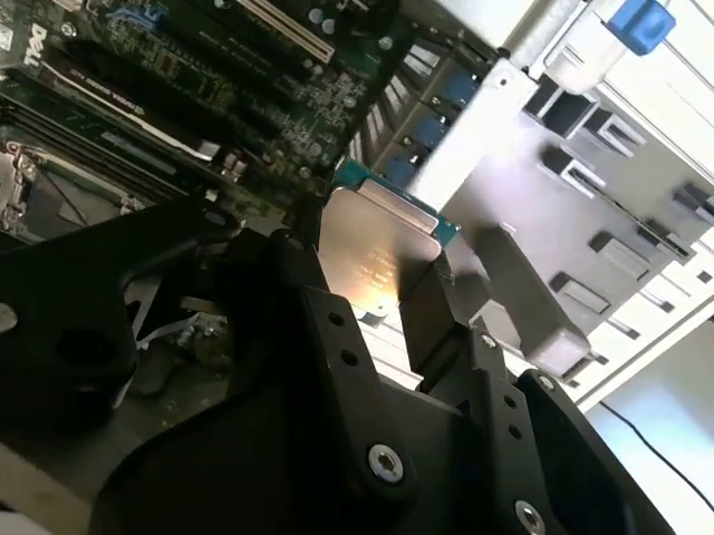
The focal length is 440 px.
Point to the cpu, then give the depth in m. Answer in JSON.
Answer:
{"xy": [374, 262], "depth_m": 0.148}

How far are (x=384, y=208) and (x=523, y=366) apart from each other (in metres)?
0.366

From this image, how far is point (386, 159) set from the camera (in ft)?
0.655

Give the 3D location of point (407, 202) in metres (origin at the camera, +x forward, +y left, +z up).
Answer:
(0.140, -0.016, 0.021)

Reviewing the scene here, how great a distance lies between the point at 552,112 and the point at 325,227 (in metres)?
0.229

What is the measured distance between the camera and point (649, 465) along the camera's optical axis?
1.787ft

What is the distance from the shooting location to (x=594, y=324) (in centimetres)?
41.6

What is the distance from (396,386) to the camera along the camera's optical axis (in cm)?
8.8

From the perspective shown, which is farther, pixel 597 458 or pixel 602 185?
pixel 602 185

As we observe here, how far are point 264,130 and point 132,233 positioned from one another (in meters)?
0.228

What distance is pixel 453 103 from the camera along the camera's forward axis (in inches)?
6.96

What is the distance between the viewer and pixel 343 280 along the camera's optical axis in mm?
151

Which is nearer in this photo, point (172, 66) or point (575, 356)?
point (575, 356)

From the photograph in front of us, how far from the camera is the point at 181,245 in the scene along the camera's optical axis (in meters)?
0.095

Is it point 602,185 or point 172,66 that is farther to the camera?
point 602,185

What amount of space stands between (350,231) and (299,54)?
181 millimetres

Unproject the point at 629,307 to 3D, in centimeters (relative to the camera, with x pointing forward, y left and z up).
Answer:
(41.6, -26.0, -3.8)

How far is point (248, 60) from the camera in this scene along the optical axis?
276 millimetres
